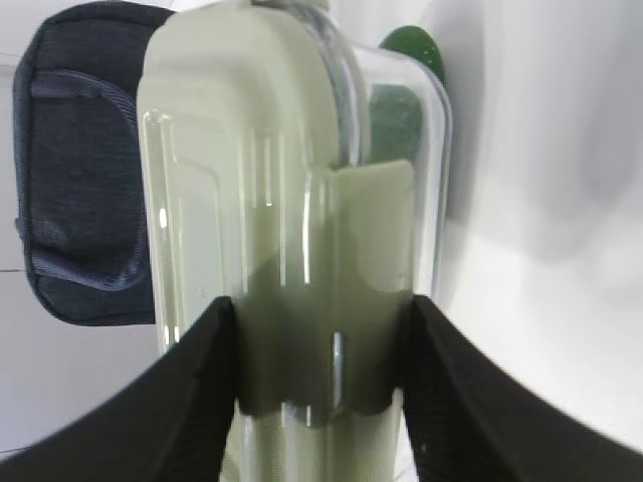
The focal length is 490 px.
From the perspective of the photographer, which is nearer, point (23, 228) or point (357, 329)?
point (357, 329)

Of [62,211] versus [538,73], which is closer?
[538,73]

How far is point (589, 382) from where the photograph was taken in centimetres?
18.3

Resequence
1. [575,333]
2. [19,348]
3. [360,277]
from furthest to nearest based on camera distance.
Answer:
[19,348], [575,333], [360,277]

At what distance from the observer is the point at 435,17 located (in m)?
0.25

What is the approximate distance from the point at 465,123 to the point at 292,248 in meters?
0.16

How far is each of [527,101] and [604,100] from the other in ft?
0.10

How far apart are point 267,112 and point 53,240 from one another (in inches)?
9.46

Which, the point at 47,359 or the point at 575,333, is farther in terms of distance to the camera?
the point at 47,359

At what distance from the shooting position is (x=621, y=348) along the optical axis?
17.3 cm

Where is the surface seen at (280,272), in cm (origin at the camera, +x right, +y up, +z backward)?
(-0.9, -1.0, -9.9)

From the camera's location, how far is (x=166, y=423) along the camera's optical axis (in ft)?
0.22

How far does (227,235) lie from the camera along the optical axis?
0.11 m

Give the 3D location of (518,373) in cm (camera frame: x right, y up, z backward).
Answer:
(8.2, -6.4, -21.0)

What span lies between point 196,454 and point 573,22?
19.1 cm

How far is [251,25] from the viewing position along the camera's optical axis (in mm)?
103

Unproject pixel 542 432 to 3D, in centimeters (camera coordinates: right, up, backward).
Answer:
(2.9, -2.8, -6.6)

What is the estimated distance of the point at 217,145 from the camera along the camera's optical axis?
111 millimetres

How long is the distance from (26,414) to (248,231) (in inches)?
36.50

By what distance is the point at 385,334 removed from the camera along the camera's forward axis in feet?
0.34

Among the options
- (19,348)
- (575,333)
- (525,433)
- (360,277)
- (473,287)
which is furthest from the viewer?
(19,348)

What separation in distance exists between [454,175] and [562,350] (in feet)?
0.30

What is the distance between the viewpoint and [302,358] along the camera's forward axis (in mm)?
100
